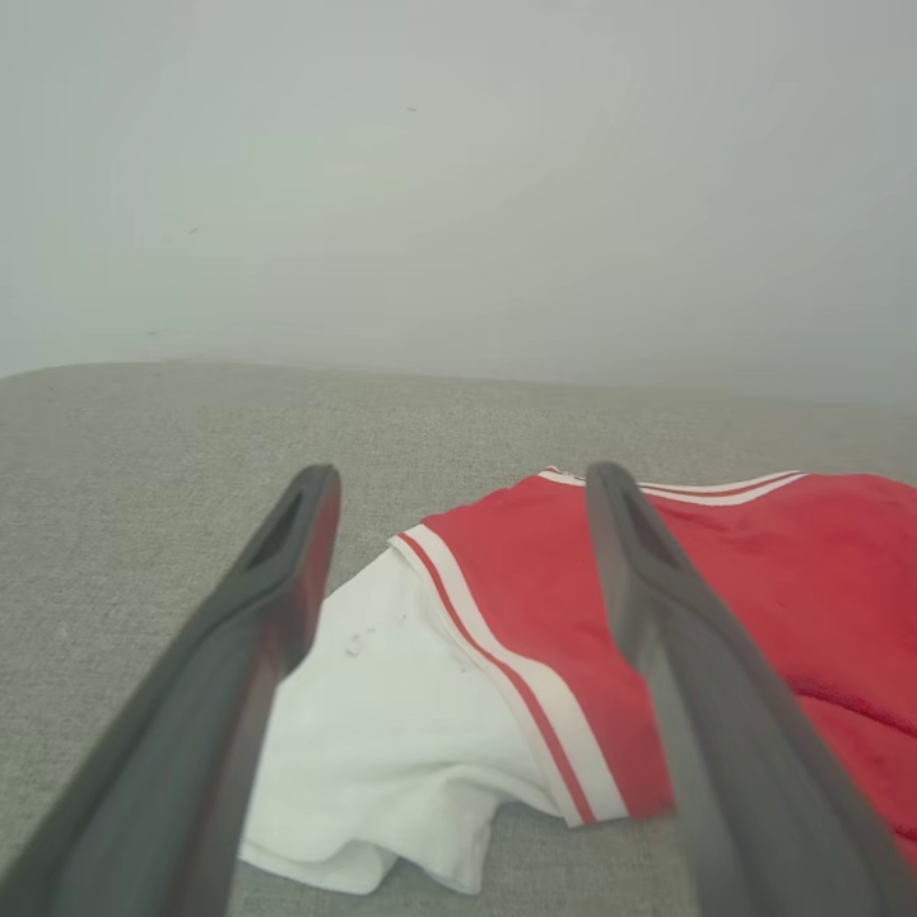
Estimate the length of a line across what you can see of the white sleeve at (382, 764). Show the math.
True span ≈ 8.0 cm
Opposite edges: (274, 873), (478, 669)
Span in the image = √((478 - 274)² + (873 - 669)²) = 288 px
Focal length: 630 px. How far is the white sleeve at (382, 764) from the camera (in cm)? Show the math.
Depth = focal length × true span / span in the image = 630 × 8.0 / 288 = 17.5 cm
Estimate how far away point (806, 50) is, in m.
0.502
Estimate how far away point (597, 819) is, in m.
0.183
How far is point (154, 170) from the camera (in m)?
0.557
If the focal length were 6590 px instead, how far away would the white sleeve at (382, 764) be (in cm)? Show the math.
Depth = focal length × true span / span in the image = 6590 × 8.0 / 288 = 183.1 cm
